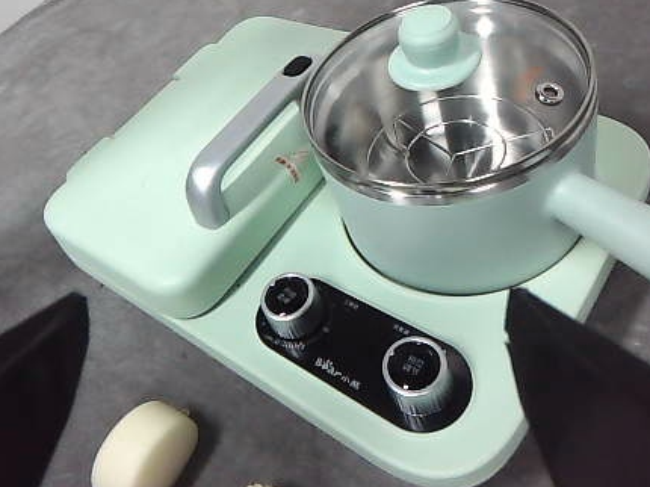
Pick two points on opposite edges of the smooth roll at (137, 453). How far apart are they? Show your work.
True size ≈ 4.9 cm
Opposite edges: (108, 435), (177, 478)
Size in the image = √((177 - 108)² + (478 - 435)²) = 81 px
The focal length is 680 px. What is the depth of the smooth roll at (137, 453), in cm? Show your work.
Distance from the camera = focal length × true size / size in the image = 680 × 4.9 / 81 = 41.1 cm
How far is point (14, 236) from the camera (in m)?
0.614
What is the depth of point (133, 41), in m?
0.799
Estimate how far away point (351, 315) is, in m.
0.391
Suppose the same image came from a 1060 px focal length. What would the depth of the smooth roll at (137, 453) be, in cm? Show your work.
Distance from the camera = focal length × true size / size in the image = 1060 × 4.9 / 81 = 64.1 cm
